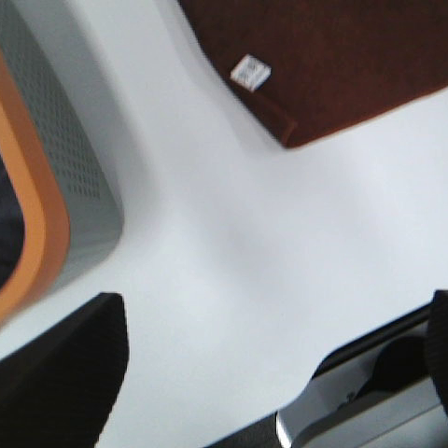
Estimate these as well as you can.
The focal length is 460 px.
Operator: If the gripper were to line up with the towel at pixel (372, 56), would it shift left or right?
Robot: Right, I think.
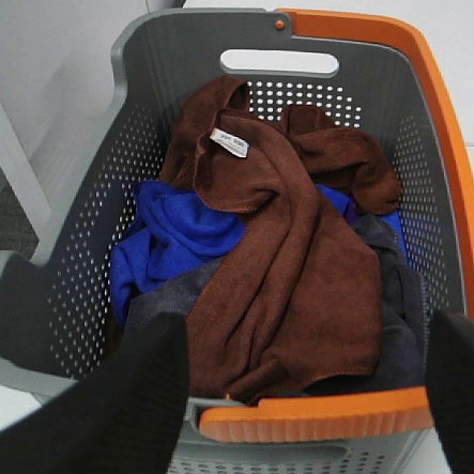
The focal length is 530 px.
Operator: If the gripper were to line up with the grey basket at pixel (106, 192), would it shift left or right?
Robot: Left, I think.
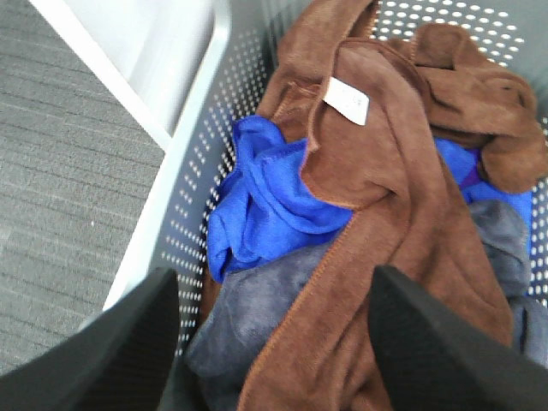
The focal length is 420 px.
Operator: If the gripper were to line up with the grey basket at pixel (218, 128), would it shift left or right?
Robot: Left, I think.
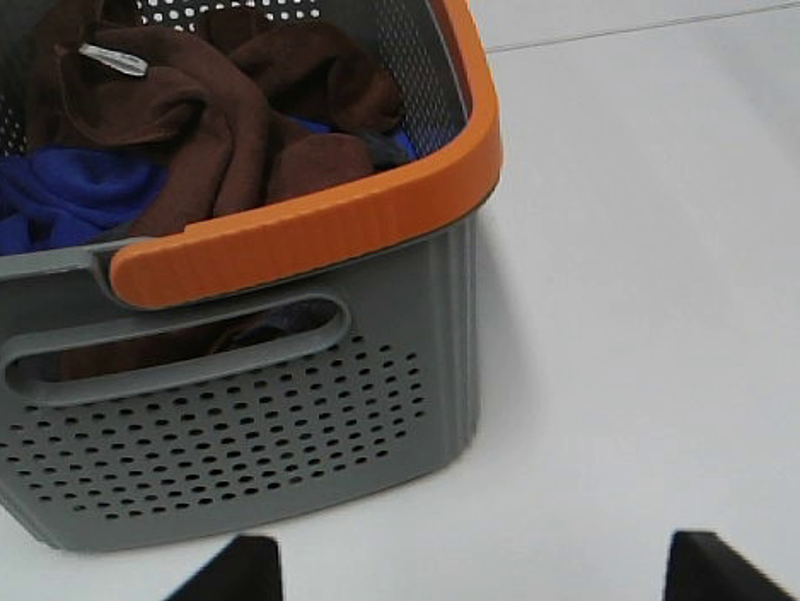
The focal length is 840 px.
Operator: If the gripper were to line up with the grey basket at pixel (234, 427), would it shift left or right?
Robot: Left, I think.
